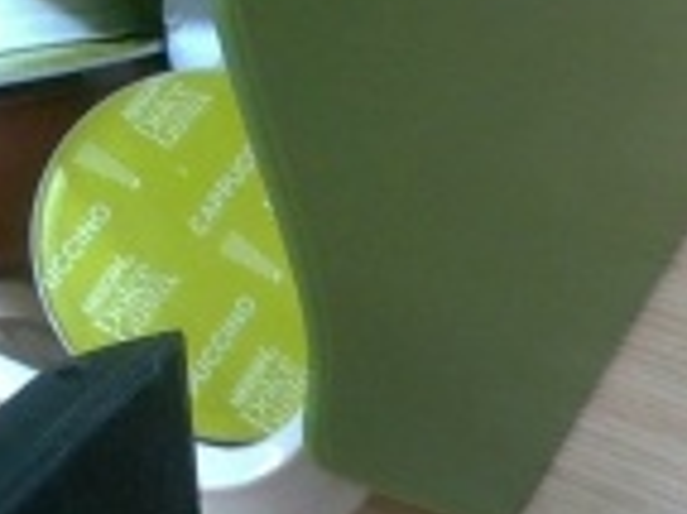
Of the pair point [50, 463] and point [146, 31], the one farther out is point [146, 31].
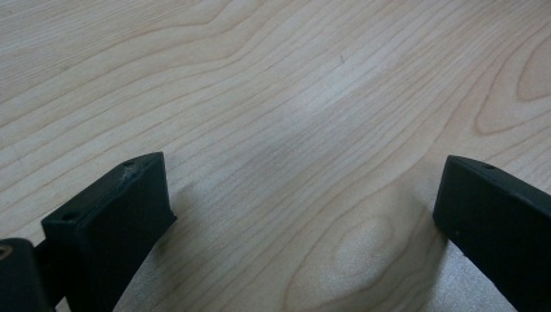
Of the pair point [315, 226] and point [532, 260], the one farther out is point [315, 226].
